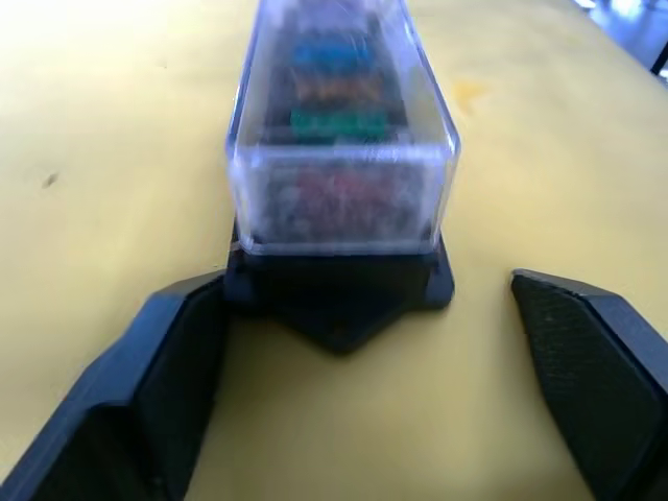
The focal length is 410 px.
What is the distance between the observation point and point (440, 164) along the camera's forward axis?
8.1 centimetres

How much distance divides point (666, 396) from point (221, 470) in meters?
0.07

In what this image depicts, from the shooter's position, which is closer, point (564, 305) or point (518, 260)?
point (564, 305)

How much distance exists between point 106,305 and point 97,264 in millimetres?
15

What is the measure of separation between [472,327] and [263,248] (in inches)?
2.03

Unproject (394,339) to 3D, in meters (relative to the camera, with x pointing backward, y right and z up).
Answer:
(-0.093, 0.014, -0.020)

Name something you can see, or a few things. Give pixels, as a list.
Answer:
- colourless clear cover (342, 136)

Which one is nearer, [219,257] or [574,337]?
[574,337]

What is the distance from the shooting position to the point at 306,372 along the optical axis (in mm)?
88

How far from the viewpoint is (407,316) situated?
0.10m

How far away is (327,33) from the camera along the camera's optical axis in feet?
0.40

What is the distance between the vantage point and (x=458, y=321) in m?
0.10

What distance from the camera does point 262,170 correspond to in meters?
0.07

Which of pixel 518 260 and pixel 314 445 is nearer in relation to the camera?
pixel 314 445

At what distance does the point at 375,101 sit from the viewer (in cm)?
9.6

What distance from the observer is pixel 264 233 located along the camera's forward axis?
0.262 feet

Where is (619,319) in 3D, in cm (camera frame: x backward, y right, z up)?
(-6.8, 4.8, -1.2)

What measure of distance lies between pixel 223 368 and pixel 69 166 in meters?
0.09
